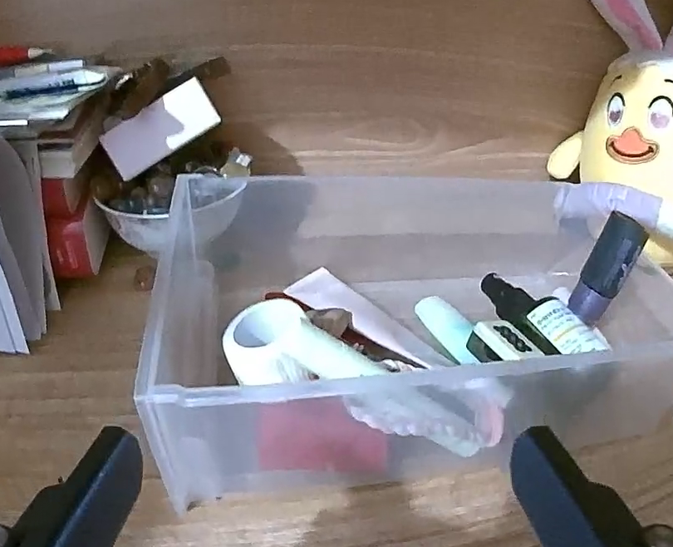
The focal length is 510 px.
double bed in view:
False.
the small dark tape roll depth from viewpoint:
No small dark tape roll visible.
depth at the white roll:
0.214 m.
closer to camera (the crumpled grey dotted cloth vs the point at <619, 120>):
No crumpled grey dotted cloth visible.
